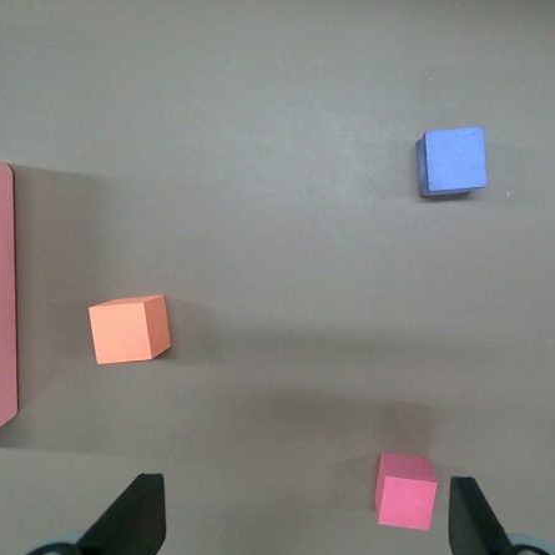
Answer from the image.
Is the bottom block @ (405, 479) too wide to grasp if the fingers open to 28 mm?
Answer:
Yes.
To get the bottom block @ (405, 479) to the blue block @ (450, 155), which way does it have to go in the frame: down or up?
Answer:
Up.
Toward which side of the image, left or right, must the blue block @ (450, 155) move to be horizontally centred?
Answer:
Left.
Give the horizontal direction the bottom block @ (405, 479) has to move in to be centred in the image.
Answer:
Left.
